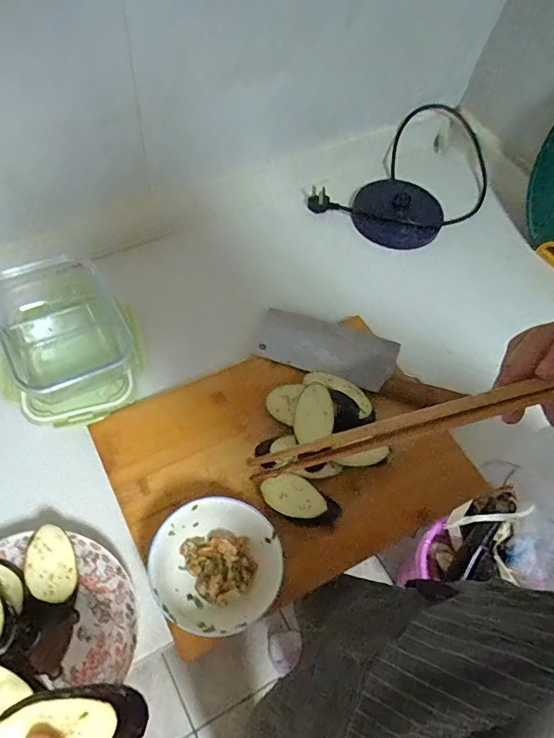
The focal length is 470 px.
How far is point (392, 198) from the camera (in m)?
0.727
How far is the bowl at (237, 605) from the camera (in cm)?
47.1
